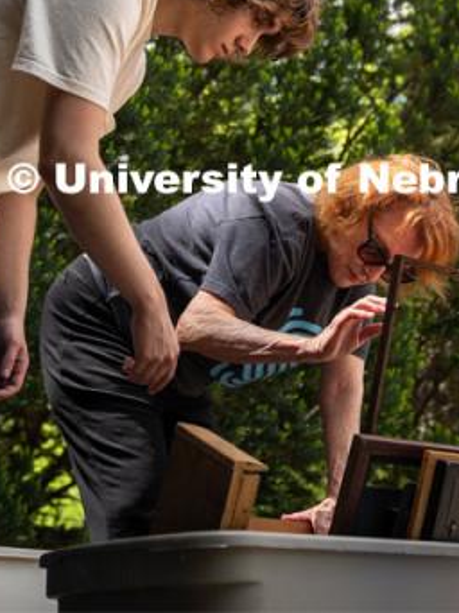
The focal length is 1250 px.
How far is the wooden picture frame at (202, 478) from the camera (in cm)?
210.4
